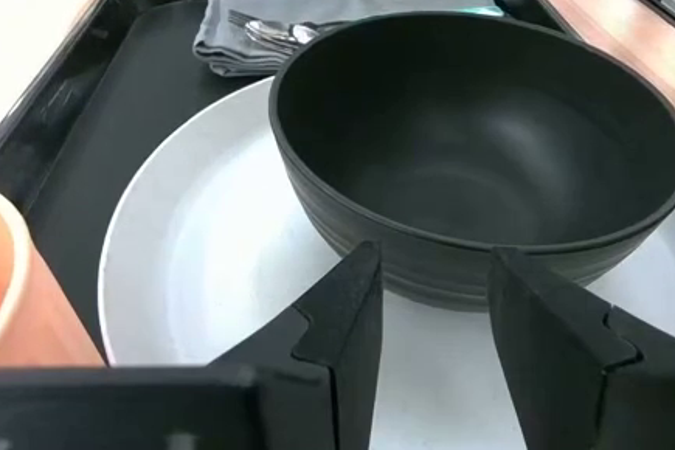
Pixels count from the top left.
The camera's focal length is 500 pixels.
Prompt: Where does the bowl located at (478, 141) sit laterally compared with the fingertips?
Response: Right 0.033 metres.

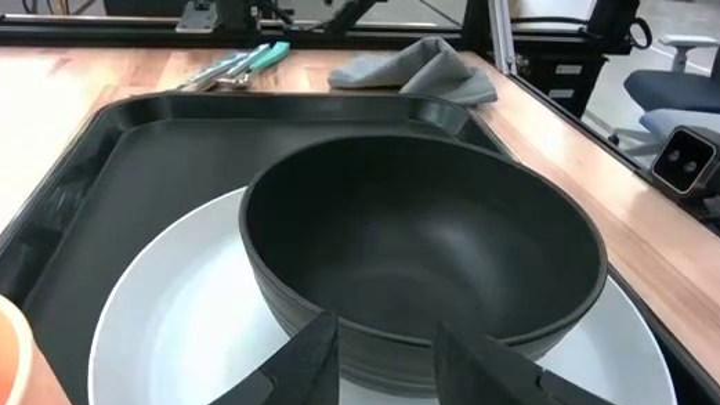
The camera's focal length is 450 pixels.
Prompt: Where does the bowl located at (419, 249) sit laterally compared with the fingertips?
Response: Right 0.030 metres.

